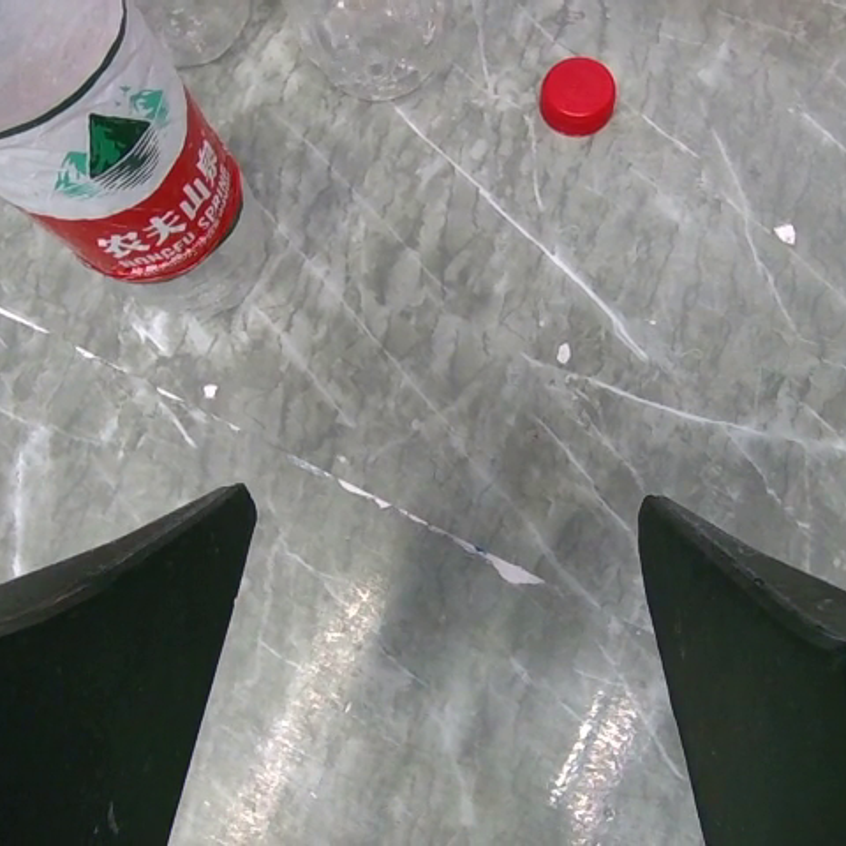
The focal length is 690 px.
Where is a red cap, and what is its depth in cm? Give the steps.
Location: (580, 89)
Opposite edges: (578, 57), (578, 134)
Size in the image = 134 − 57 = 77 px
Real size ≈ 3.3 cm
Depth = focal length × real size ÷ size in the image = 690 × 3.3 ÷ 77 = 29.6 cm
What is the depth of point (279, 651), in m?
0.255
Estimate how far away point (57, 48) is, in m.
0.155
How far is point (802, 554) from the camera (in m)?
0.256
